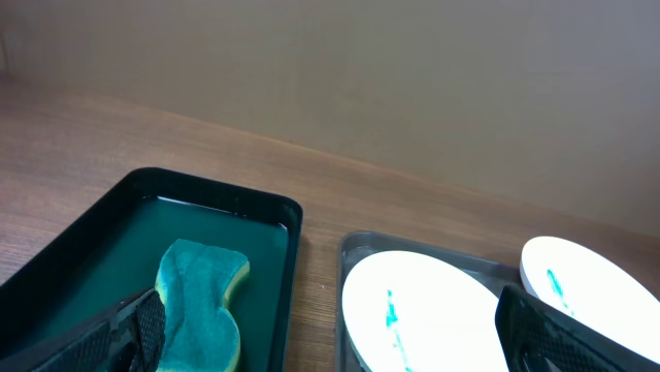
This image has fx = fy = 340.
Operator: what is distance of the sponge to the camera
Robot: 27.2 centimeters
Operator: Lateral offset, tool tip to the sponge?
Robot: 10.5 centimeters left
